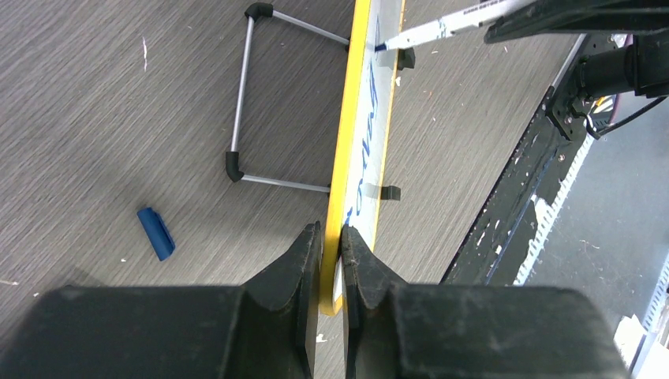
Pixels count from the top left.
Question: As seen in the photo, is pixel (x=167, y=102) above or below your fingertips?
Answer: Above

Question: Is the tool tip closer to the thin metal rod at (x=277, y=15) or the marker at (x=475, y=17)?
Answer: The marker

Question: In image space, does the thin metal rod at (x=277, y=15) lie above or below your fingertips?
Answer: Above

